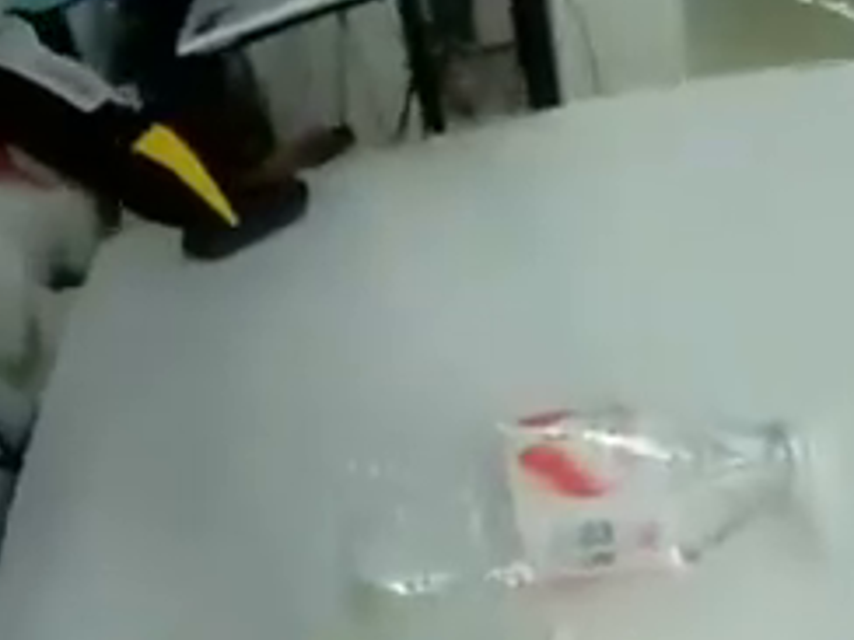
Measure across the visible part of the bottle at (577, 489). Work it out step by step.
True size ≈ 5.7 cm
Opposite edges: (570, 409), (586, 576)
Size in pixels = √((586 − 570)² + (576 − 409)²) = 168 px
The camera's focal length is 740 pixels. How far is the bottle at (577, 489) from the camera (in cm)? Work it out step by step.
Depth = focal length × true size ÷ size in pixels = 740 × 5.7 ÷ 168 = 25.1 cm
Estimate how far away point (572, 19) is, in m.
1.82
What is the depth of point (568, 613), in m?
0.26
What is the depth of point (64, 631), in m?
0.28
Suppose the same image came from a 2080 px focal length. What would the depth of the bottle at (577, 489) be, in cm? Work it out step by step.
Depth = focal length × true size ÷ size in pixels = 2080 × 5.7 ÷ 168 = 70.6 cm
